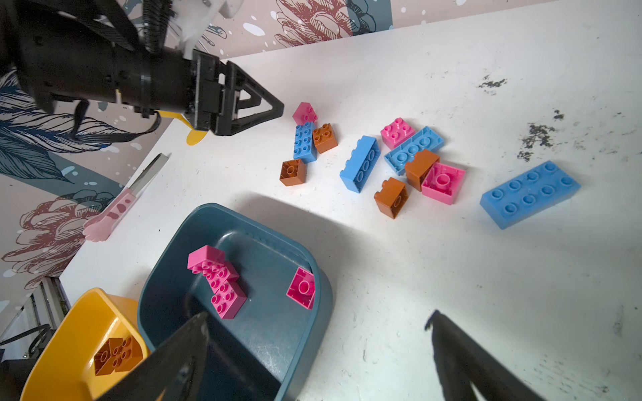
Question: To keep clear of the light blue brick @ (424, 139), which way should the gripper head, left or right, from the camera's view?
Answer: left

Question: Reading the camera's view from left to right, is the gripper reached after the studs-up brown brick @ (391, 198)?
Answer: no

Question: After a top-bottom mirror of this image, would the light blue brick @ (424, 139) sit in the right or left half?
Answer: right

